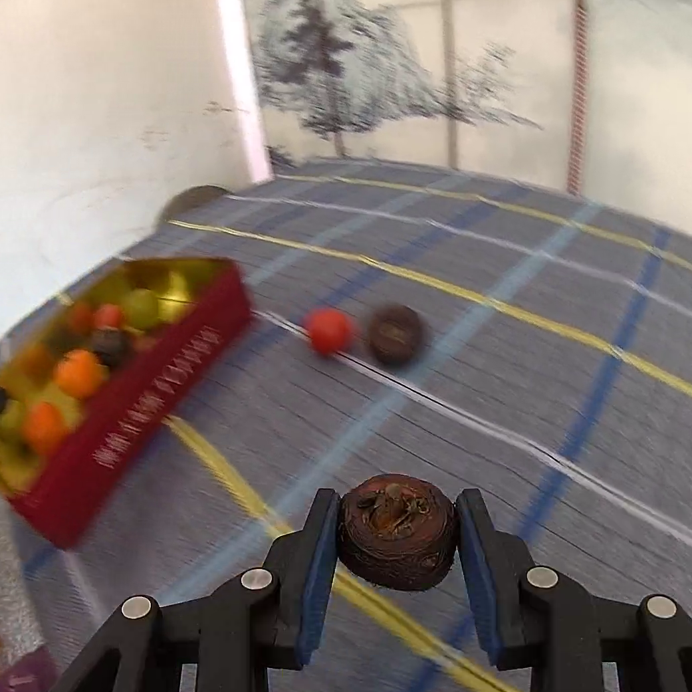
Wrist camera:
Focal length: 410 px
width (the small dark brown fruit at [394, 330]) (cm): 3
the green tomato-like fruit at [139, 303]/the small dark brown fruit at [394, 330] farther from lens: green tomato-like fruit
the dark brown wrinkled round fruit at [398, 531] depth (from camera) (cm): 10
